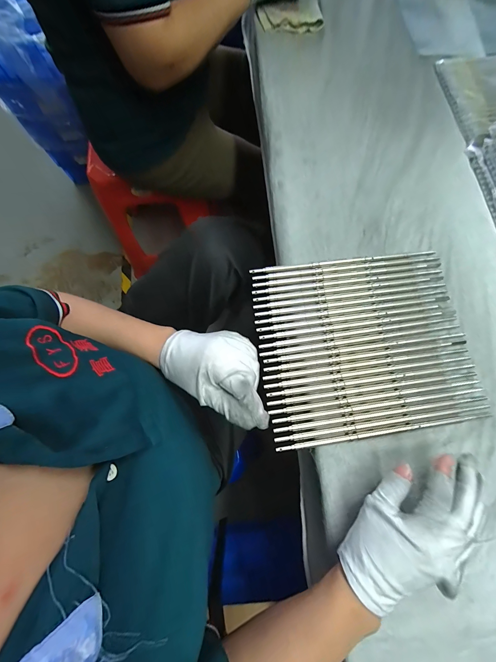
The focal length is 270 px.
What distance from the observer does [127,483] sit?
0.198 meters

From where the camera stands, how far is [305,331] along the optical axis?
338mm

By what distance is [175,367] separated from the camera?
274 mm

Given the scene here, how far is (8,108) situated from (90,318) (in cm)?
131.8

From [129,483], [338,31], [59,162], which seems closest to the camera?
[129,483]

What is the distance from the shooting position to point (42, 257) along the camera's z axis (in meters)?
1.335

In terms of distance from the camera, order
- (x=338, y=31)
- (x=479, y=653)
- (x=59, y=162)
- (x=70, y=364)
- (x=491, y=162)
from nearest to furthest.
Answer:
(x=70, y=364)
(x=479, y=653)
(x=491, y=162)
(x=338, y=31)
(x=59, y=162)

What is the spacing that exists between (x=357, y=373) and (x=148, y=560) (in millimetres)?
268

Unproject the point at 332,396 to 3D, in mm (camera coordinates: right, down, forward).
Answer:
(100, 78, 319)

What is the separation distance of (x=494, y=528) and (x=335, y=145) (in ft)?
1.760

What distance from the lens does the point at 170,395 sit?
30.1cm

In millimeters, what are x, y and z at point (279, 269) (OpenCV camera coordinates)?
(42, -82, 357)

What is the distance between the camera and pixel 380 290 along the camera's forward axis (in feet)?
1.174

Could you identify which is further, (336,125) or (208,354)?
(336,125)

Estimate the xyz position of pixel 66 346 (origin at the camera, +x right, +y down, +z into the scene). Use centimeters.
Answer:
(-15.3, 1.3, 22.8)

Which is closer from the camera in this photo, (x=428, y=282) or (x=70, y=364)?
(x=70, y=364)

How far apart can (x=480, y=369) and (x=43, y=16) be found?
35.81 inches

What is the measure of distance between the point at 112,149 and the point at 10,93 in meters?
0.667

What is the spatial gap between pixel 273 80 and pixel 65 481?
1.937ft

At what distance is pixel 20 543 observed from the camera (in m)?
0.144

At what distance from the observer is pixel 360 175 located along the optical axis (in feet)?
1.345

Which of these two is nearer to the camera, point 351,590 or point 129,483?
point 129,483

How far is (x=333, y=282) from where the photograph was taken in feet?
1.168
